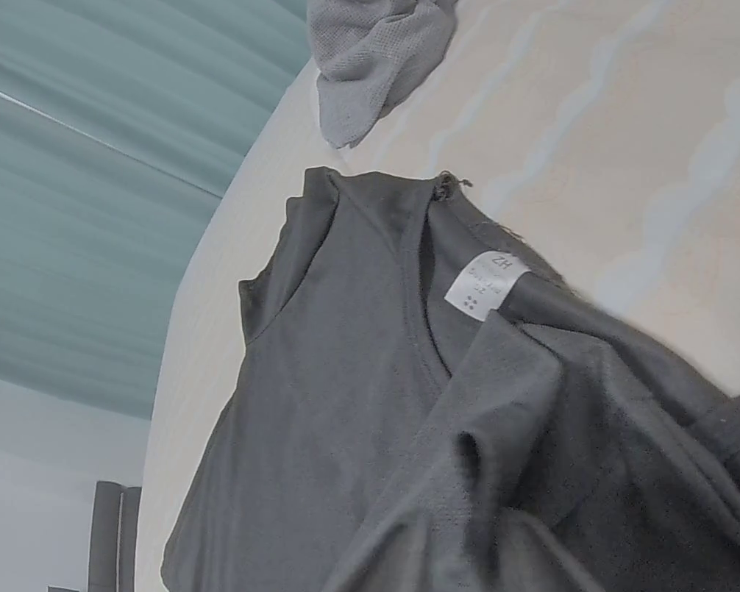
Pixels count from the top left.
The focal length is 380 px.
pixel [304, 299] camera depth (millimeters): 296
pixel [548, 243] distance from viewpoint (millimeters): 137
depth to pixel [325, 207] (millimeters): 300
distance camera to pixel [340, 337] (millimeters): 231
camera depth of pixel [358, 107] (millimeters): 324
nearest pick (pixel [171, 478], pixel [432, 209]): pixel [432, 209]
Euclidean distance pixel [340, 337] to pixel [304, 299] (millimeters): 75
